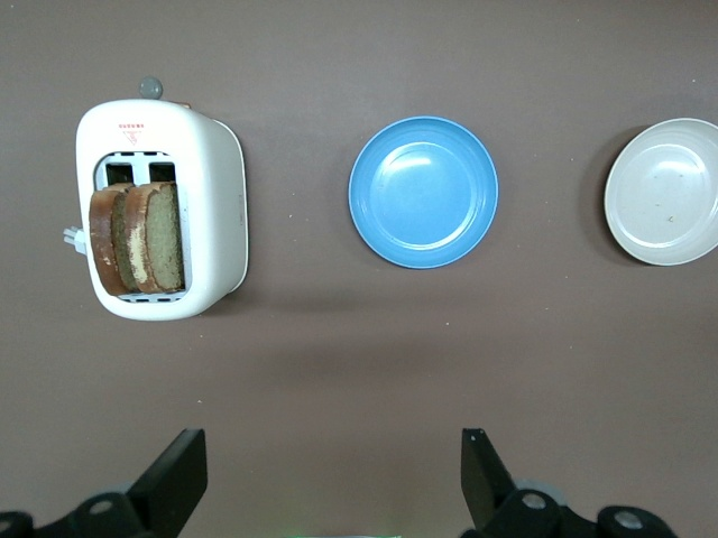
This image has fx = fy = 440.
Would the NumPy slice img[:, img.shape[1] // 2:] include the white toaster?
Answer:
no
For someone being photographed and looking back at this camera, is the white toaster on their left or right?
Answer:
right
